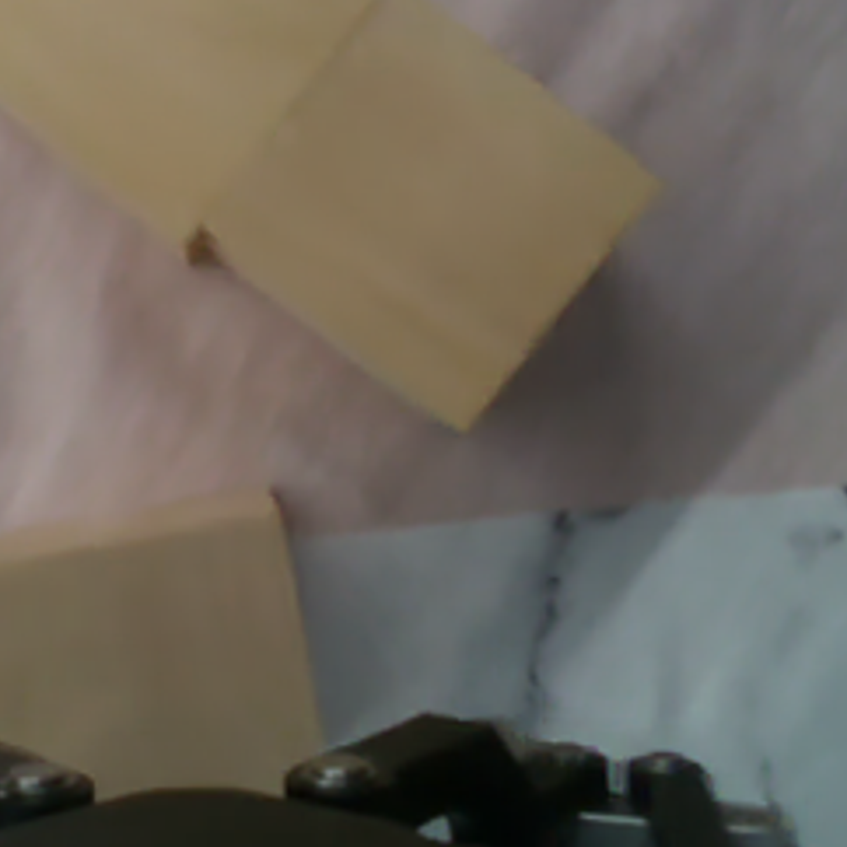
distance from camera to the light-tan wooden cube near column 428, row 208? Roughly 28.4 cm.
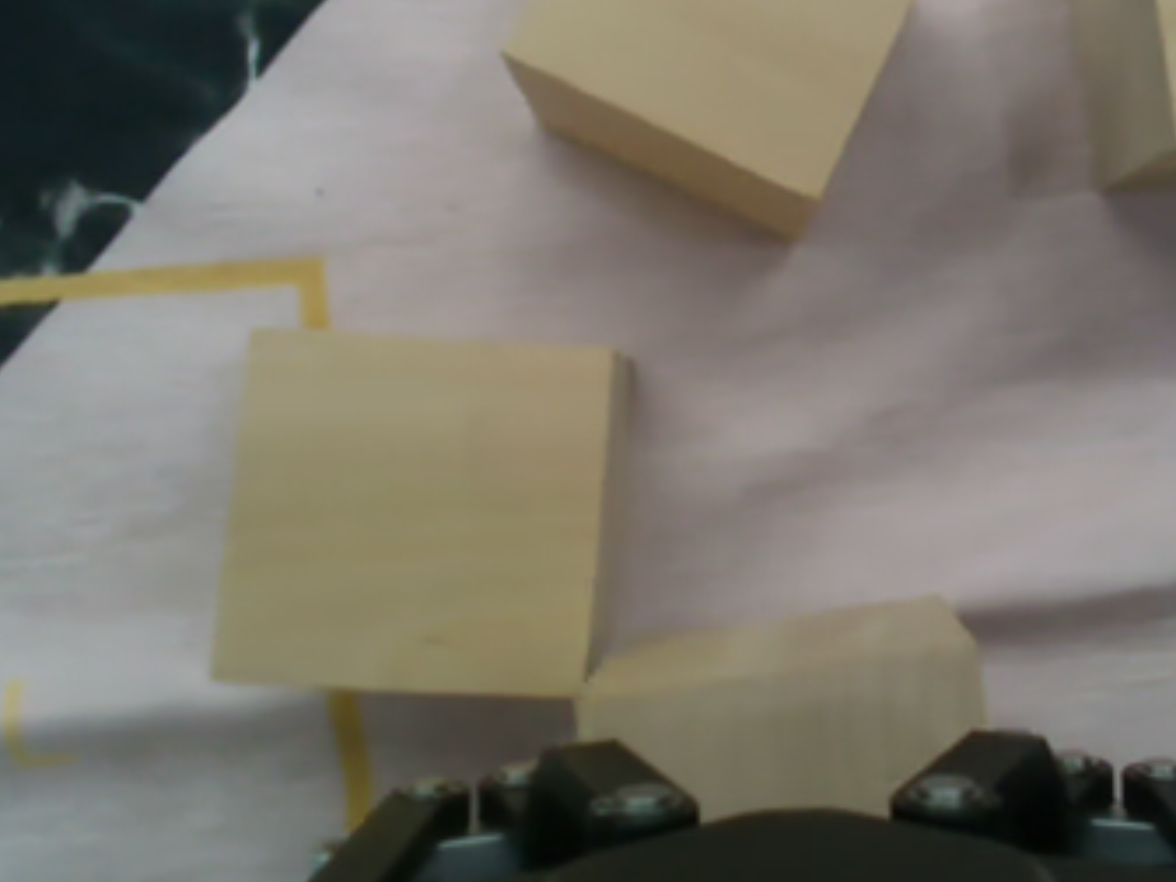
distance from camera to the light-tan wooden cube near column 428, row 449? Roughly 26.2 cm.
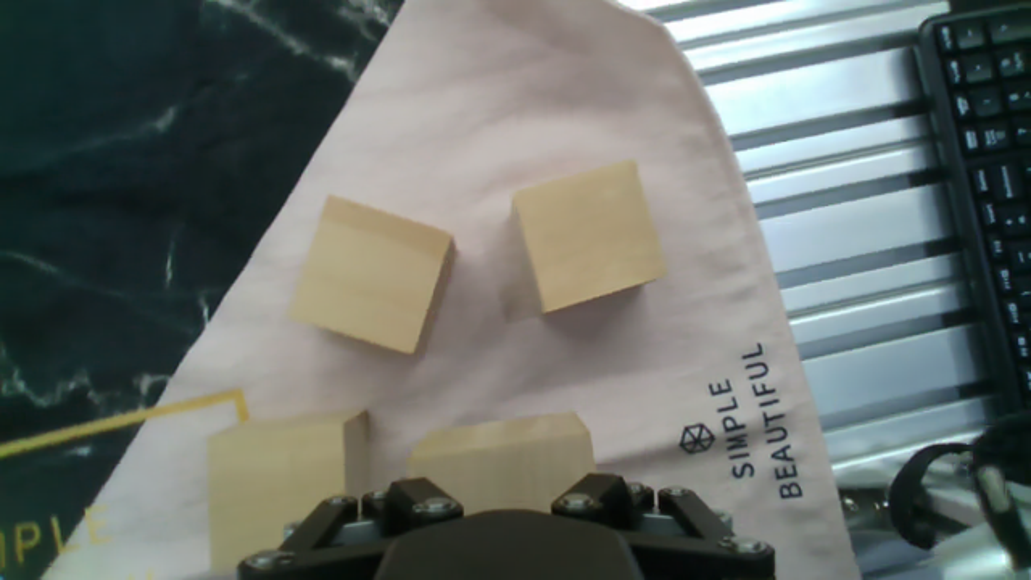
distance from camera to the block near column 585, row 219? Roughly 33.8 cm.
